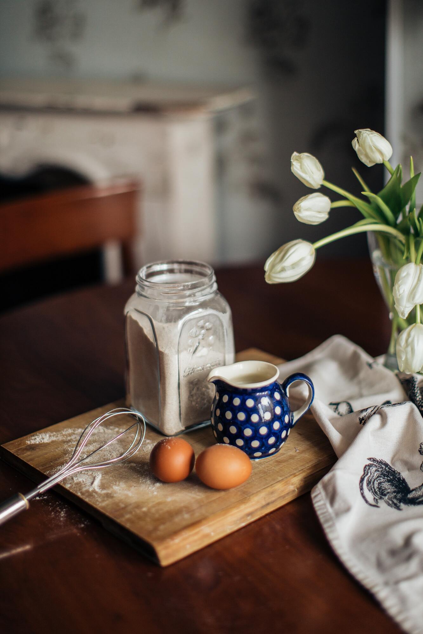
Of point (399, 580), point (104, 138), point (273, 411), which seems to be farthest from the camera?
point (104, 138)

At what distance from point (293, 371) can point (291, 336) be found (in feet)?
0.57

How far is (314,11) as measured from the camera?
2.26 m

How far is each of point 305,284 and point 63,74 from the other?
1.72 meters

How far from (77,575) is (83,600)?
3 centimetres

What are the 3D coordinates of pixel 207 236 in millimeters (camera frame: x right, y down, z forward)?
(-16, -336, 2496)

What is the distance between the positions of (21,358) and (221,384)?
463 mm

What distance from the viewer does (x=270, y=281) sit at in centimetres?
63

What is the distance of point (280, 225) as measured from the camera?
8.66 ft

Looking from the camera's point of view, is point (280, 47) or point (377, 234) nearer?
point (377, 234)

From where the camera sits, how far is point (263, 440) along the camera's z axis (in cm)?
63

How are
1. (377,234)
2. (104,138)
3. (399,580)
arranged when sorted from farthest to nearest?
(104,138), (377,234), (399,580)

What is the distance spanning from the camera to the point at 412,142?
2.05 meters

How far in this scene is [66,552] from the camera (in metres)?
0.54

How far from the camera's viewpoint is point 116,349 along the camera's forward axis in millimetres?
992

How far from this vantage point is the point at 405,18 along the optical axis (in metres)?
1.92

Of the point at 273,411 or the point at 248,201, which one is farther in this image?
the point at 248,201

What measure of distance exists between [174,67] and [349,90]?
73 centimetres

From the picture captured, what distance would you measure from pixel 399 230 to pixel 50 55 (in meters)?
2.14

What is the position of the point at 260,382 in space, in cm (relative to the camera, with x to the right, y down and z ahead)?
(5, 7, 63)

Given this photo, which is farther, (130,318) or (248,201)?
(248,201)

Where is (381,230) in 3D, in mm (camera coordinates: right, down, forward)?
(206, -105, 723)

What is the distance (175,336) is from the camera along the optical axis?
0.67m
